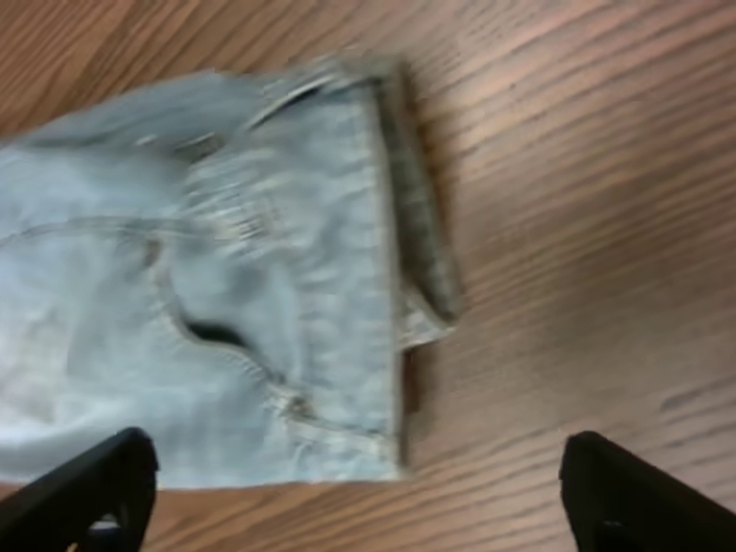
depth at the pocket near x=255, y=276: 0.248 m.
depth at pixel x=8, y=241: 0.299 m.
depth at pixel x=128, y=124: 0.267 m.
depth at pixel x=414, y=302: 0.231 m.
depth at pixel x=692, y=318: 0.207 m.
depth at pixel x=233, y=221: 0.242 m.
